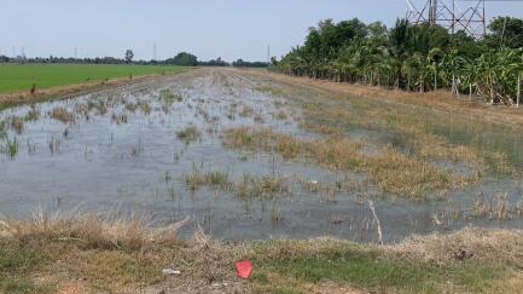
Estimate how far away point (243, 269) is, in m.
5.48
